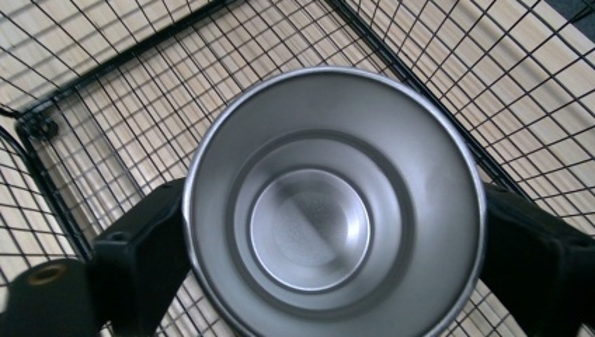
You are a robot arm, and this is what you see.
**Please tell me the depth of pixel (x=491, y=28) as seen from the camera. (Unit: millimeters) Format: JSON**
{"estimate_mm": 204}

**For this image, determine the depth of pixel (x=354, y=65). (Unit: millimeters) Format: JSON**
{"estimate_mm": 194}

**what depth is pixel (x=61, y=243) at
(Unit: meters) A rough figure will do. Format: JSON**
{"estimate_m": 0.16}

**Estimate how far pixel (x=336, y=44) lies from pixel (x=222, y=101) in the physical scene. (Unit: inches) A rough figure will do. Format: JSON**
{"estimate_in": 3}

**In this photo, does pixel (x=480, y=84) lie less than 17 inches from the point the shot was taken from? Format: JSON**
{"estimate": true}

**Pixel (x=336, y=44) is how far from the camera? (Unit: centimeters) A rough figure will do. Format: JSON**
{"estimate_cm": 20}

